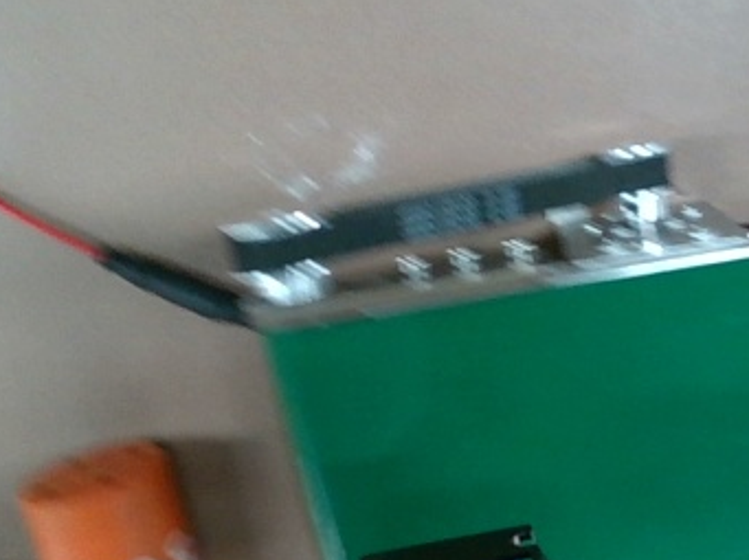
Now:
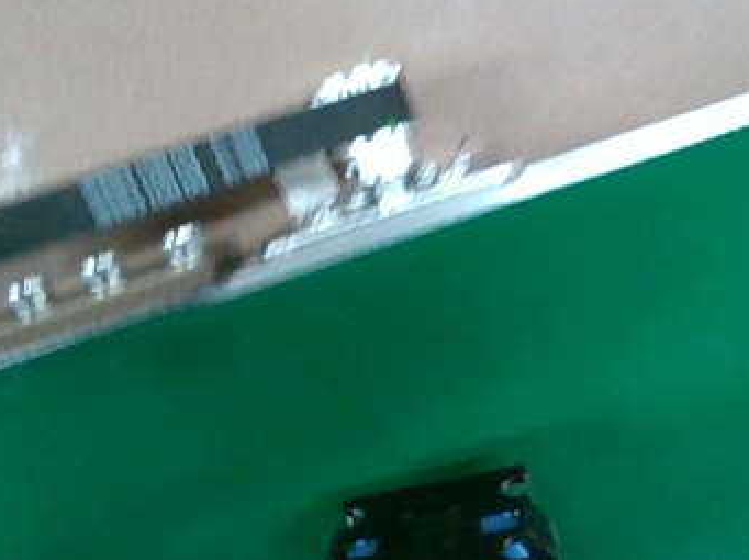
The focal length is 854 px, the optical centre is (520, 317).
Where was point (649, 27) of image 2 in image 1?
out of view
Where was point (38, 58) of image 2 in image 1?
[397, 87]
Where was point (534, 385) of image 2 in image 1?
[735, 383]
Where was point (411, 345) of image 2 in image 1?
[660, 344]
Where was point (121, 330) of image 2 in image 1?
[478, 303]
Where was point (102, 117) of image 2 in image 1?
[431, 135]
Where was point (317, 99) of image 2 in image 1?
[611, 160]
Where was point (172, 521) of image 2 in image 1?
[478, 433]
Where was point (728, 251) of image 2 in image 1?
out of view
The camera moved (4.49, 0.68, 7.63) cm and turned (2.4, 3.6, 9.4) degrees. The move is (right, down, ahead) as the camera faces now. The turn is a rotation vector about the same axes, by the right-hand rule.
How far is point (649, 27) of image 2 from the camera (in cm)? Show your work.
Match in image 1: out of view, so can't triangulate
Estimated depth ≈ 21.3 cm
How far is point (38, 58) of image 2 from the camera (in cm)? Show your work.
Match in image 1: (397, 87)
Lens distortion: small
Without the rotation = (397, 87) rotated by (-2.4, -3.6, -9.4) degrees = (310, 150)
Parallax in x = 310 − 38 = 272 px
Pixels from centre = 310 − 520 = -210 px
Depth = (focal length × move right − pixels from centre × move ahead) / parallax = (854 × 4.49 − (-210) × 7.63) / 272 = (3834.46 − (-1602.3)) / 272 = 5436.76 / 272 = 20.0 cm
